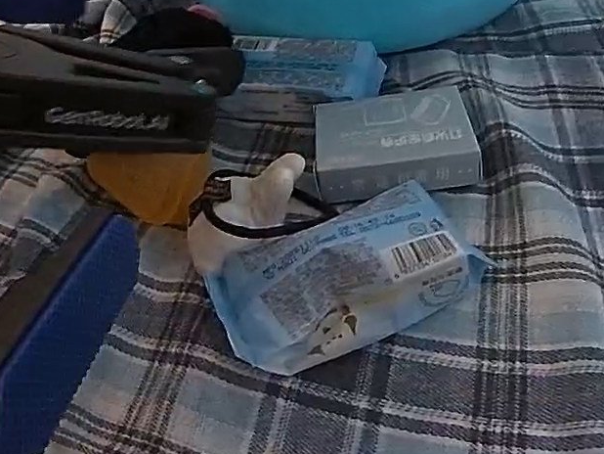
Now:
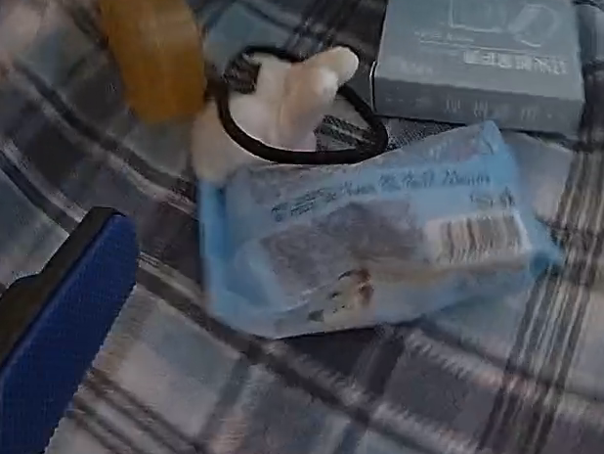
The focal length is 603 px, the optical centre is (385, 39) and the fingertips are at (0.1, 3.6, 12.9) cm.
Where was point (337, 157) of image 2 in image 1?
[303, 225]
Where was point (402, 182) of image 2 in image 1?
[355, 229]
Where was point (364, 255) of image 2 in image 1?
[341, 291]
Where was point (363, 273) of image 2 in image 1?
[344, 307]
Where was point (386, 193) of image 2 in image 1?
[345, 238]
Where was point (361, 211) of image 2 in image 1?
[330, 254]
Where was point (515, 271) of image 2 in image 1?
[458, 276]
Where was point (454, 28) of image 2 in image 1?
[370, 126]
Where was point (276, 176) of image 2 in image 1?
[260, 250]
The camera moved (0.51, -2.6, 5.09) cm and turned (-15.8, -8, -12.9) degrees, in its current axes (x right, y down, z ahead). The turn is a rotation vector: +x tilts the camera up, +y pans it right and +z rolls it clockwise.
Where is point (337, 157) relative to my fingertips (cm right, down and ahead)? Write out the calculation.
In image 1: (303, 225)
Lens distortion: small
Corrected for the turn = (303, 225) rotated by (15.8, 8, 12.9) degrees = (370, 41)
Disparity in y = 41 - 157 = -116 px
Pixels from centre = 41 - 39 = 2 px
Depth = (focal length * move down - pixels from centre * move ahead) / disparity = (603 * (-2.6) - 2 * 5.09) / (-116) = (-1567.8 - 10.18) / (-116) = -1577.98 / (-116) = 13.6 cm
Right of the camera = (x - centre x) * depth / focal length = (337 - 385) * 13.6 / 603 = -1.1 cm
Down from the camera = (y - centre y) * depth / focal length = (157 - 39) * 13.6 / 603 = 2.7 cm
From the fingertips = (right, down, depth) - fingertips = (-1.1, 2.7, 13.6) - (0.1, 3.6, 12.9) = (-1.2, -0.9, 0.7) cm
Between the fingers? maybe
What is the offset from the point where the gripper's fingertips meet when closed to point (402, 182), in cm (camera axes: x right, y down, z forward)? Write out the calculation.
In image 1: (355, 229)
Lens distortion: small
Corrected for the turn = (355, 229) rotated by (15.8, 8, 12.9) degrees = (417, 56)
Disparity in y = 56 - 182 = -126 px
Pixels from centre = 56 - 39 = 17 px
Depth = (focal length * move down - pixels from centre * move ahead) / disparity = (603 * (-2.6) - 17 * 5.09) / (-126) = (-1567.8 - 86.53) / (-126) = -1654.33 / (-126) = 13.1 cm
Right of the camera = (x - centre x) * depth / focal length = (402 - 385) * 13.1 / 603 = 0.4 cm
Down from the camera = (y - centre y) * depth / focal length = (182 - 39) * 13.1 / 603 = 3.1 cm
From the fingertips = (right, down, depth) - fingertips = (0.4, 3.1, 13.1) - (0.1, 3.6, 12.9) = (0.3, -0.5, 0.2) cm
Between the fingers? yes
